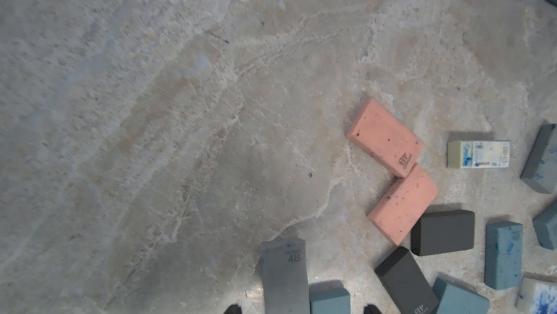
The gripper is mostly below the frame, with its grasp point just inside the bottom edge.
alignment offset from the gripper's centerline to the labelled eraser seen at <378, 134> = right 0.04 m, then up 0.05 m
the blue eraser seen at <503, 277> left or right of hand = right
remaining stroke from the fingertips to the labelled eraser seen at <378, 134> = 0.07 m
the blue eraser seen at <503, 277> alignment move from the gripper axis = right 0.15 m, then down 0.05 m
